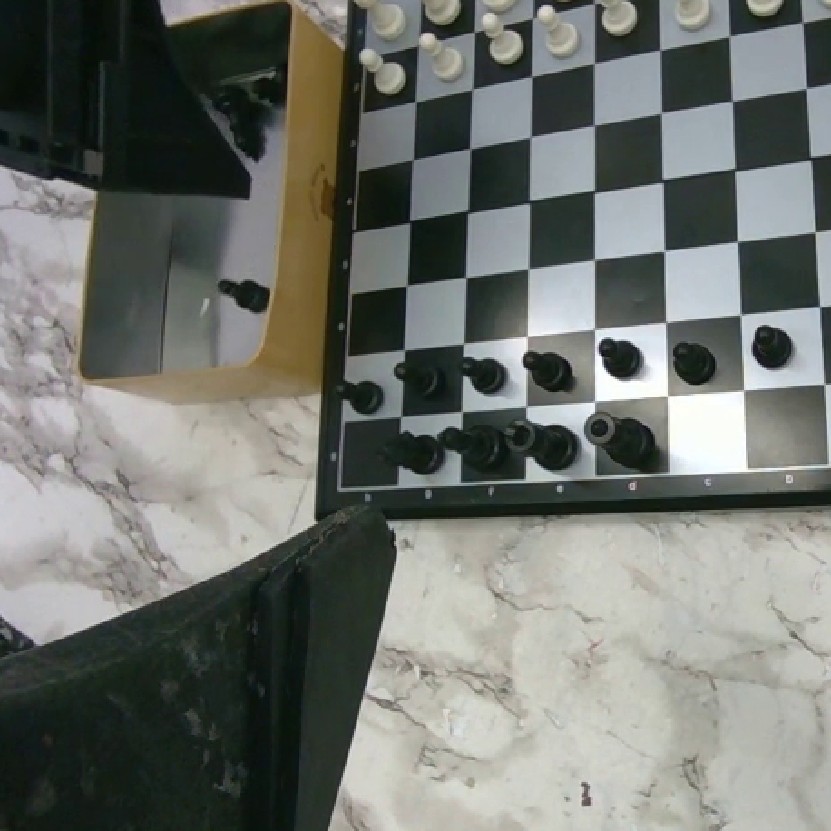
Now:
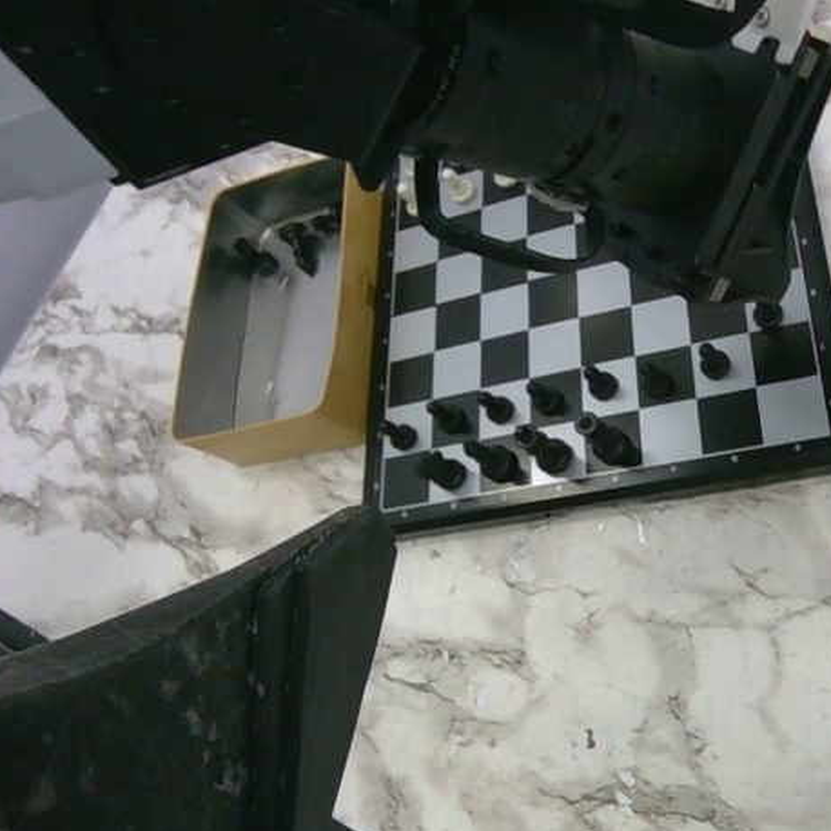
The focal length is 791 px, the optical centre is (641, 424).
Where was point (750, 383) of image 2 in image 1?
[816, 378]
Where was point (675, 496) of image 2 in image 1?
[707, 511]
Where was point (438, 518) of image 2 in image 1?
[409, 506]
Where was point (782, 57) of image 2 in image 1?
out of view
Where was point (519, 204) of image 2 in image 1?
[523, 89]
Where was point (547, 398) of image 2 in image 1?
[549, 371]
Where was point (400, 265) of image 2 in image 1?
[365, 161]
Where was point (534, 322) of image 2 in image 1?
[536, 259]
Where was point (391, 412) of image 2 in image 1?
[352, 362]
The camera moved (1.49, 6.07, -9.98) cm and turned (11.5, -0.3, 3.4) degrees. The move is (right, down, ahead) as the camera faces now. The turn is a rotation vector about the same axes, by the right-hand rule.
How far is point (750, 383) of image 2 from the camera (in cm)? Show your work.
In image 1: (816, 378)
Lens distortion: small
Corrected for the turn = (816, 378) rotated by (-11.5, 0.3, -3.4) degrees = (823, 527)
Parallax in y = 527 - 383 = 144 px
Pixels from centre = 527 - 424 = 103 px
Depth = (focal length * move down - pixels from centre * move ahead) / parallax = (791 * 6.07 - 103 * (-9.98)) / 144 = (4801.37 - (-1027.94)) / 144 = 5829.31 / 144 = 40.5 cm
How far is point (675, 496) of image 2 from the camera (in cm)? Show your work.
In image 1: (707, 511)
Lens distortion: small
Corrected for the turn = (707, 511) rotated by (-11.5, 0.3, -3.4) degrees = (724, 673)
Parallax in y = 673 - 496 = 177 px
Pixels from centre = 673 - 424 = 249 px
Depth = (focal length * move down - pixels from centre * move ahead) / parallax = (791 * 6.07 - 249 * (-9.98)) / 177 = (4801.37 - (-2485.02)) / 177 = 7286.39 / 177 = 41.2 cm
